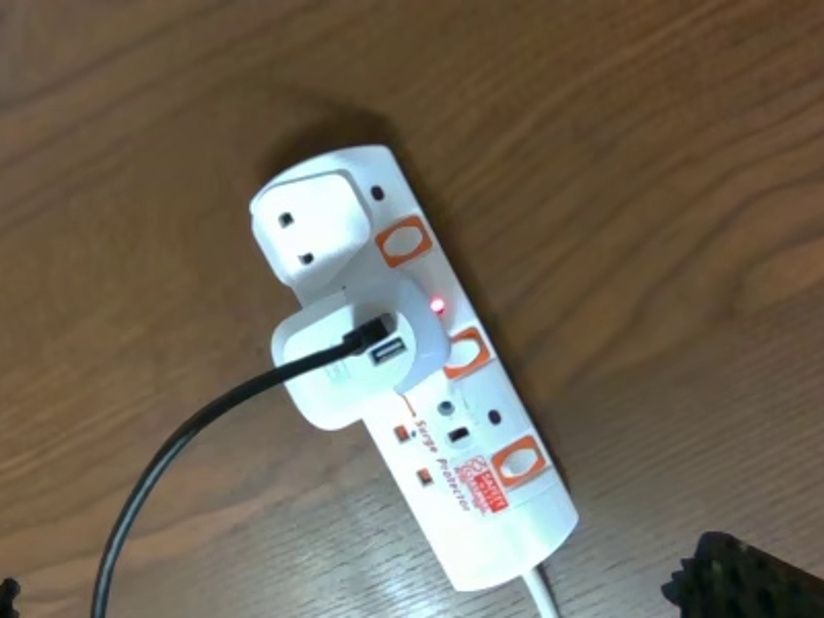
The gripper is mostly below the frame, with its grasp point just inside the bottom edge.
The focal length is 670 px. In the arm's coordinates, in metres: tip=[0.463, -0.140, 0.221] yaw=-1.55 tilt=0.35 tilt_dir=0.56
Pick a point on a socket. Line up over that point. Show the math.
Socket: pixel (433, 392)
Going straight down, the gripper lands at: (407, 397)
Offset right in the picture ≈ 0.010 m
Offset up in the picture ≈ -0.001 m
Picture right, in the arm's axes = (cos(yaw), sin(yaw)) = (cos(-1.55), sin(-1.55)) = (0.021, -1.000)
Picture up, in the arm's axes = (-sin(yaw), cos(yaw)) = (1.000, 0.021)
Move = offset right × picture right + offset up × picture up = 0.010 × (0.021, -1.000) + (-0.001) × (1.000, 0.021) = (-0.001, -0.010) m
Target = tip + move = (0.463, -0.140) + (-0.001, -0.010) = (0.462, -0.150) m
Length of the move = √((-0.001)² + (-0.010)²) = 0.010 m
Lined up already (within 0.02 m)? 0.010 < 0.02, so yes
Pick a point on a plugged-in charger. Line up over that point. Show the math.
Plugged-in charger: pixel (326, 373)
Going straight down, the gripper lands at: (407, 397)
Offset right in the picture ≈ -0.032 m
Offset up in the picture ≈ 0.010 m
Picture right, in the arm's axes = (cos(yaw), sin(yaw)) = (cos(-1.55), sin(-1.55)) = (0.021, -1.000)
Picture up, in the arm's axes = (-sin(yaw), cos(yaw)) = (1.000, 0.021)
Move = offset right × picture right + offset up × picture up = -0.032 × (0.021, -1.000) + 0.010 × (1.000, 0.021) = (0.009, 0.032) m
Target = tip + move = (0.463, -0.140) + (0.009, 0.032) = (0.472, -0.108) m
Length of the move = √(0.009² + 0.032²) = 0.033 m
Lined up already (within 0.02 m)? 0.033 ≥ 0.02, so no
